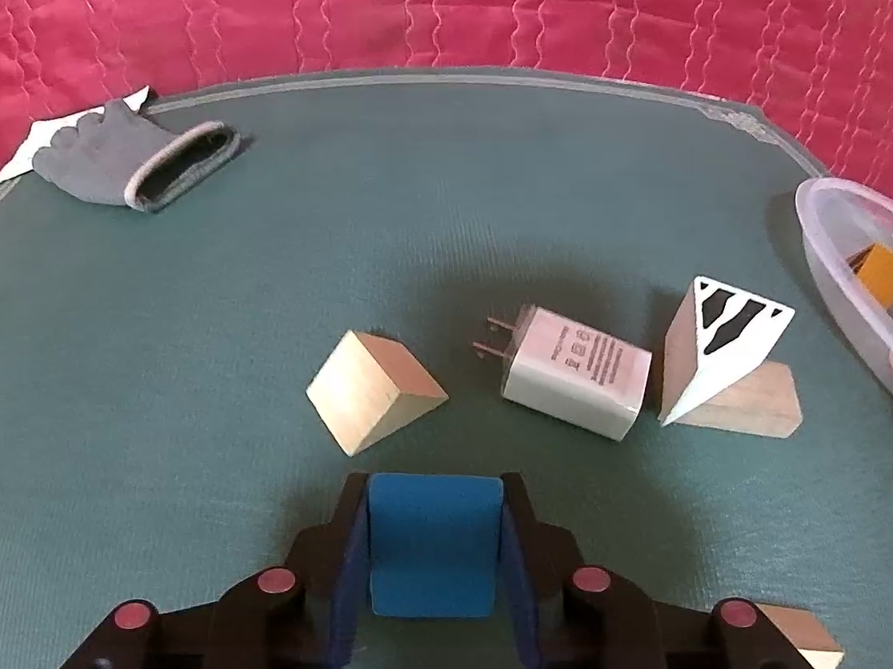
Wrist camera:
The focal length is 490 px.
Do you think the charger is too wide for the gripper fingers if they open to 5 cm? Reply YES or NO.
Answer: NO.
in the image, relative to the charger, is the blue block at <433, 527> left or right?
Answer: Left.
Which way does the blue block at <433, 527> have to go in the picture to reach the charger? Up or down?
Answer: Up.
